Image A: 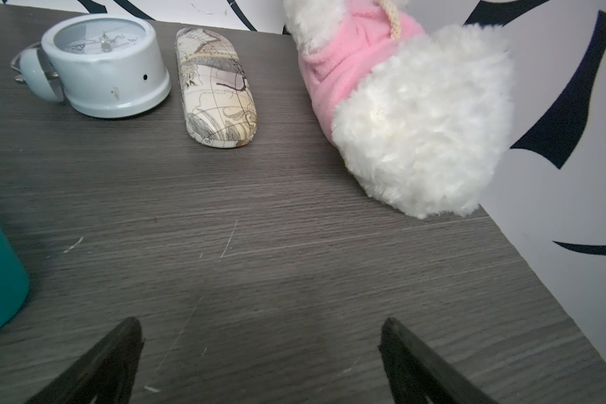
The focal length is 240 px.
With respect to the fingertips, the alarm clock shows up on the left side of the frame.
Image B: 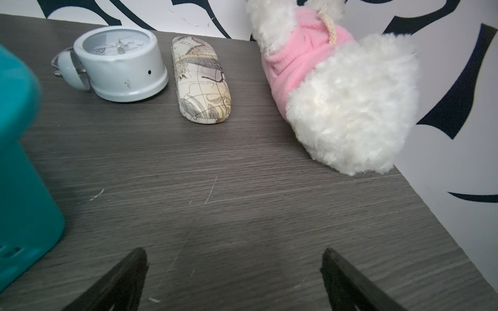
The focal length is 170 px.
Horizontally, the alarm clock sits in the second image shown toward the left.
